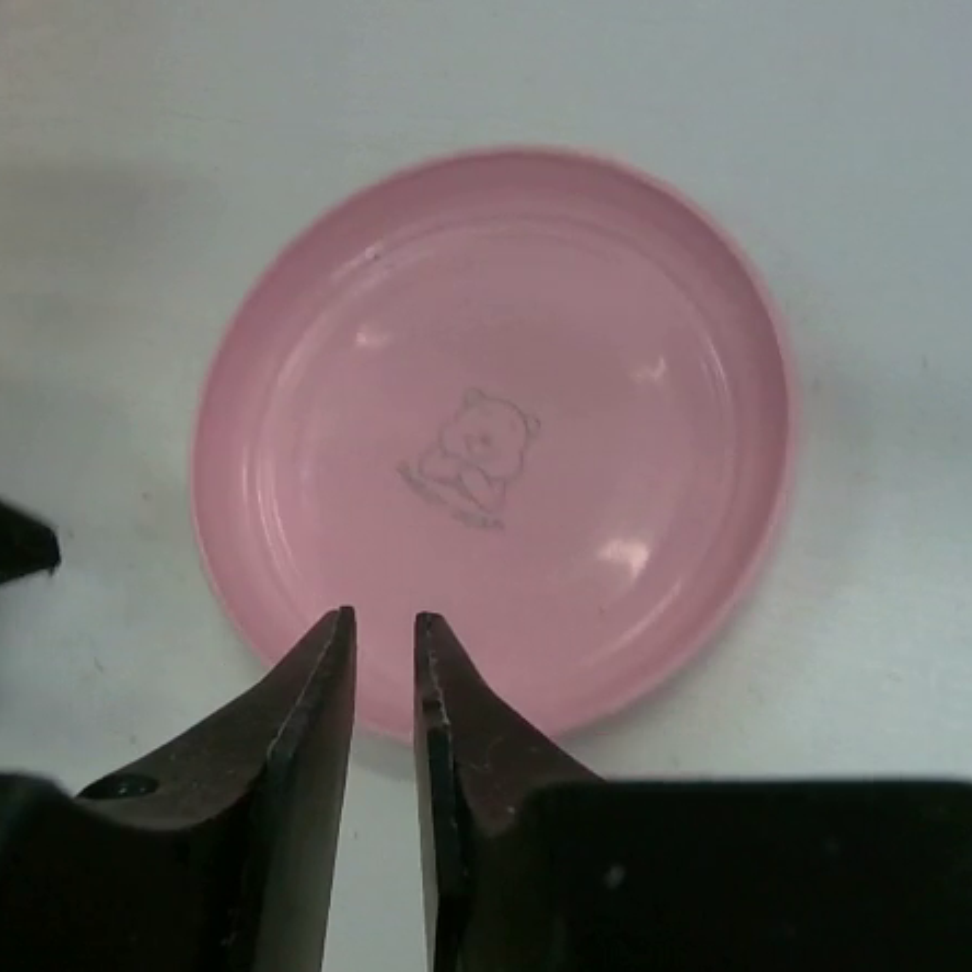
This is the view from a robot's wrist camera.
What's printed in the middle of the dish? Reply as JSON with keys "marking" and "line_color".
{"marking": "cartoon bear", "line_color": "gray"}
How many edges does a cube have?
12 edges
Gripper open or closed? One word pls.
Open
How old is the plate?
Can't tell the plate's age from a photo.
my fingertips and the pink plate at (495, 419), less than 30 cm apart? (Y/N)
Y.
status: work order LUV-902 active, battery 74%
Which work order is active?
Work order LUV-902
